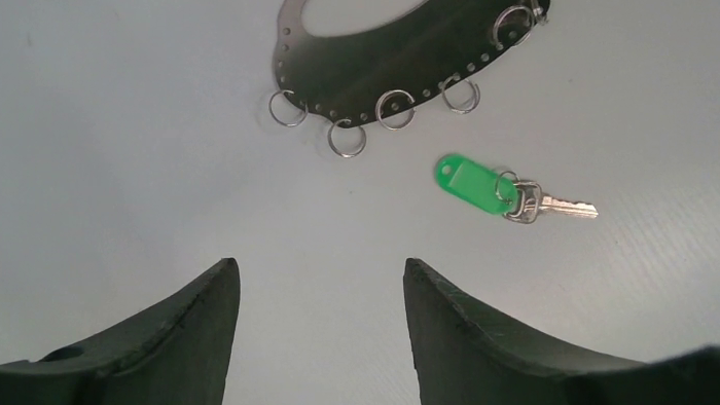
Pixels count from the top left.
Looking at this image, is the key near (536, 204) to the left of the gripper?
=> no
in the photo, which way should the gripper shift sideways to get out of the way of the green tag?
=> left
